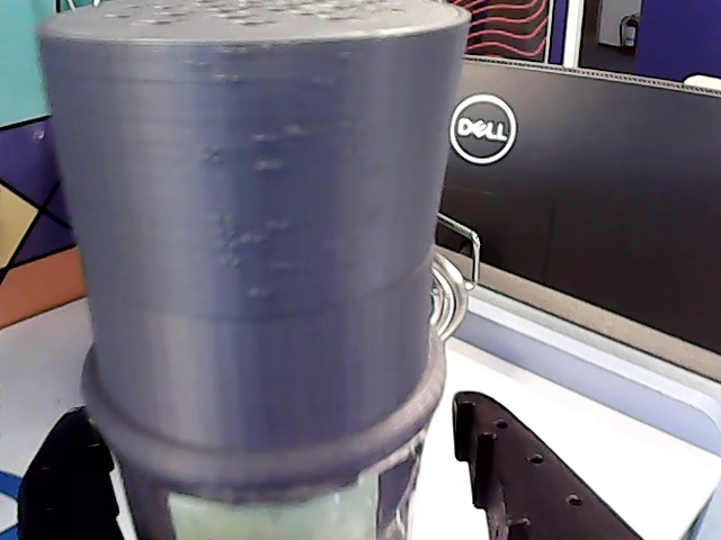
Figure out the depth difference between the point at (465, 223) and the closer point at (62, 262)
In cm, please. I'd say 33.7 cm.
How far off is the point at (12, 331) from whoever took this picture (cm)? Roughly 27.2 cm from the viewpoint.
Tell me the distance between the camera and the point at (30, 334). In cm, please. Estimated at 26.9 cm.
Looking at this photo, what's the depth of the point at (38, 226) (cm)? Its depth is about 27.1 cm.
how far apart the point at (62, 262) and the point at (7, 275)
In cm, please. Straight line: 2.3 cm.
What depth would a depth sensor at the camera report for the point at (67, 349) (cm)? Roughly 26.2 cm from the viewpoint.
